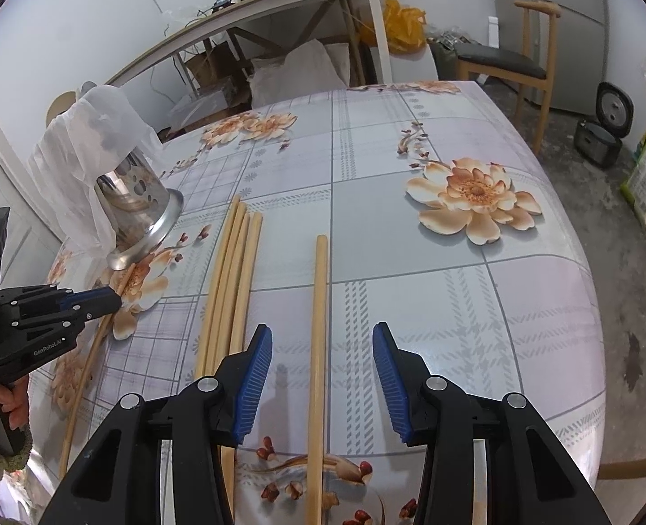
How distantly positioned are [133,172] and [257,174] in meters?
0.127

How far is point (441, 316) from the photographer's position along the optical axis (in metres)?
0.138

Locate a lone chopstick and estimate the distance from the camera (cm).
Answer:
(319, 328), 14.6 cm

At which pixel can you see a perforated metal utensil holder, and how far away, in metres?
(138, 212), 0.221 metres

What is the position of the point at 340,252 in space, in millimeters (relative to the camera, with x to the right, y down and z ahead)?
(12, -6, 180)

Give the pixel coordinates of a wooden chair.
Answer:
[525, 59]

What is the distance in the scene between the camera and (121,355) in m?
0.169

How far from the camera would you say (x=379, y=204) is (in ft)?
0.652

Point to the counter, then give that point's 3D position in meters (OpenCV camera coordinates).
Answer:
(453, 284), at (0.075, 0.012, 0.147)

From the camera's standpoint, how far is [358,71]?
119.2cm

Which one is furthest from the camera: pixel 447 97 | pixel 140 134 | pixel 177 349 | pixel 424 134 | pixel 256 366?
pixel 447 97

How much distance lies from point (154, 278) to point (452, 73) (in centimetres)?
185.2

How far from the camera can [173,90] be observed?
1415 millimetres

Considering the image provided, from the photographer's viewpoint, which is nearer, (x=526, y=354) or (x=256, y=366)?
(x=256, y=366)

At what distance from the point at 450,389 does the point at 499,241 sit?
0.125 metres

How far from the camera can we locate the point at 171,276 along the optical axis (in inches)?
8.13

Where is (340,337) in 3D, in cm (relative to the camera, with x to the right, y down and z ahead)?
(0.9, 4.0, 14.5)

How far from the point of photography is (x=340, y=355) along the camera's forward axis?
5.46 inches

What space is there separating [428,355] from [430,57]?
5.693ft

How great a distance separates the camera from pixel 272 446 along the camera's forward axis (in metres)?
0.115

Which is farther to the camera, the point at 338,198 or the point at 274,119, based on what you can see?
the point at 274,119
